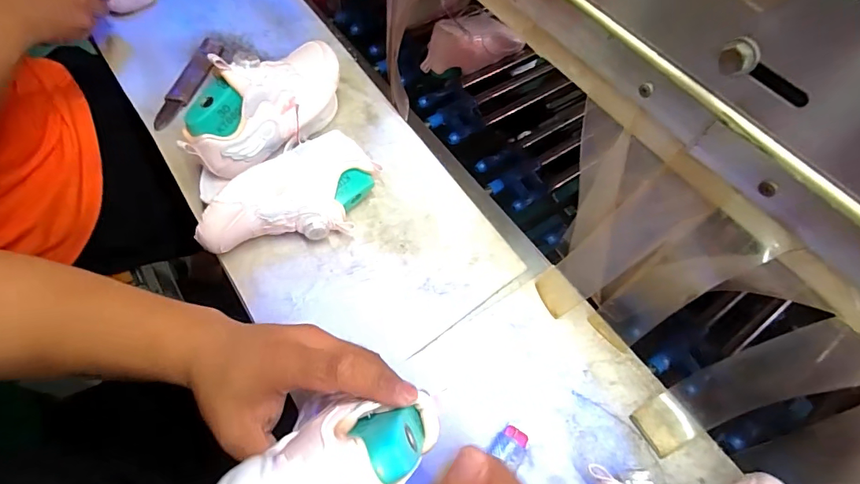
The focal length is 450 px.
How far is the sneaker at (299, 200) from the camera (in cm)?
46.1
